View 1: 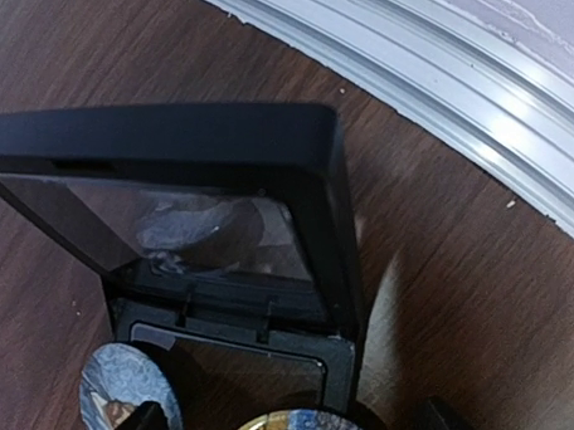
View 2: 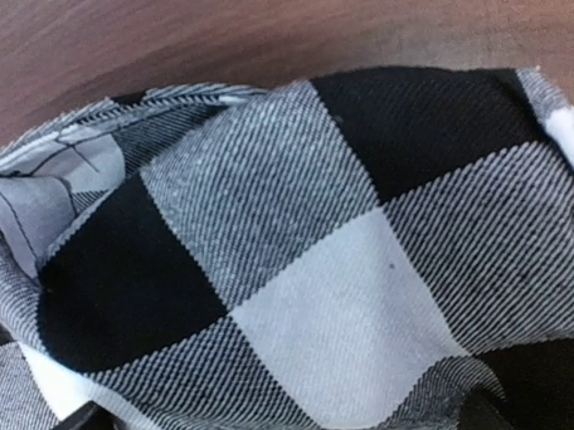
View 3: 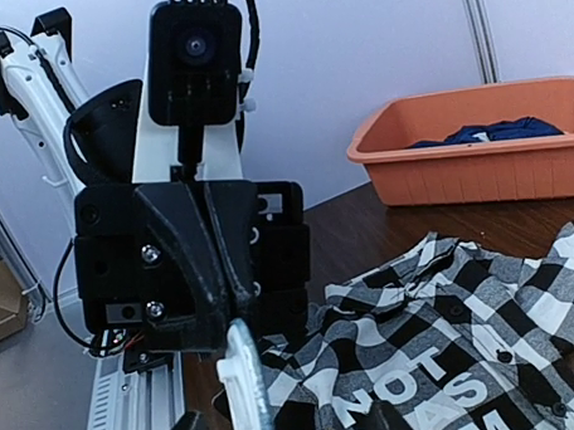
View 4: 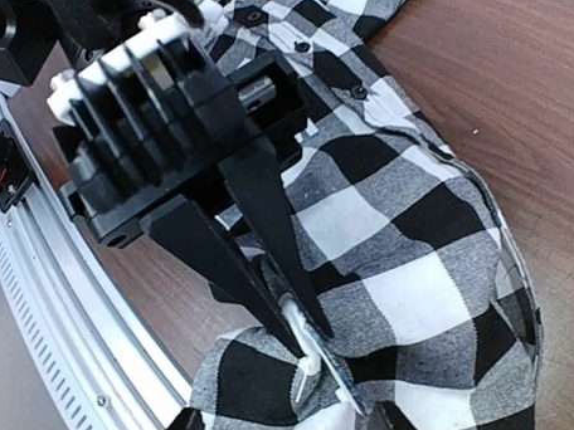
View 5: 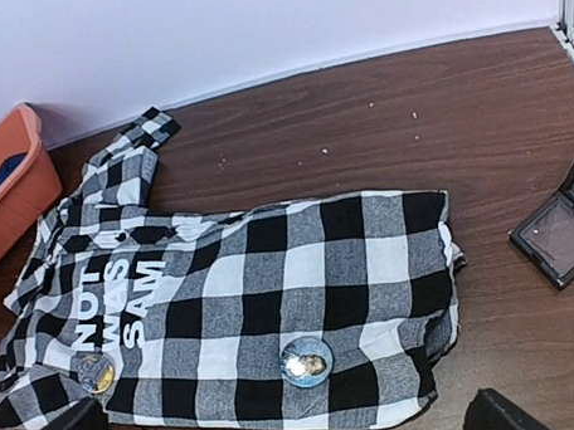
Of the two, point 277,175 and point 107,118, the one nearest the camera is point 277,175.
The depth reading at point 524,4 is 478 mm.
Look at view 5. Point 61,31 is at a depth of 576 mm.
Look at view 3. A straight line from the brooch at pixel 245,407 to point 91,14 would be 688 mm long.
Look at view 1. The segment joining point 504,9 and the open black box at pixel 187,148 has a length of 141 mm.
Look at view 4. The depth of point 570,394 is 202 mm.
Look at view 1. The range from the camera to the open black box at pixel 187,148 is 48 mm.
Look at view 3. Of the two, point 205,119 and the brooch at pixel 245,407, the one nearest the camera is the brooch at pixel 245,407.
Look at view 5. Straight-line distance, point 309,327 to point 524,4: 509 mm.
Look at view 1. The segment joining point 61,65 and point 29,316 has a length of 102 mm.
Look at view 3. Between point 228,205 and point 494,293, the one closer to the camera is point 228,205.
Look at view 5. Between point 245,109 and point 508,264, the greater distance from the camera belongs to point 245,109.
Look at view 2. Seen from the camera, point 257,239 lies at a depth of 81 mm.
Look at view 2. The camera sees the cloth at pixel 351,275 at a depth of 78 mm.
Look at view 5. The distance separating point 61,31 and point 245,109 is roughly 340 mm.
